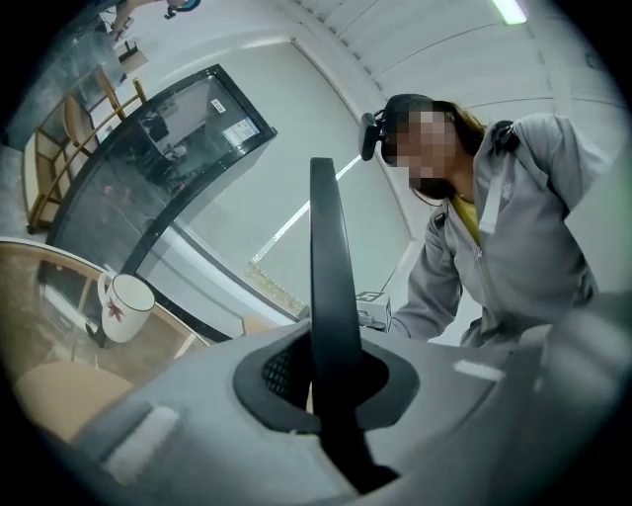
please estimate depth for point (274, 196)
Close to 113.2 centimeters.
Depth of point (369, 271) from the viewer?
191.0 centimeters.
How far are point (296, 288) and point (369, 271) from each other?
I'd say 104.4 centimeters.
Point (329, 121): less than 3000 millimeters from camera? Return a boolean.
True
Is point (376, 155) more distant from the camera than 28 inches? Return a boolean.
True
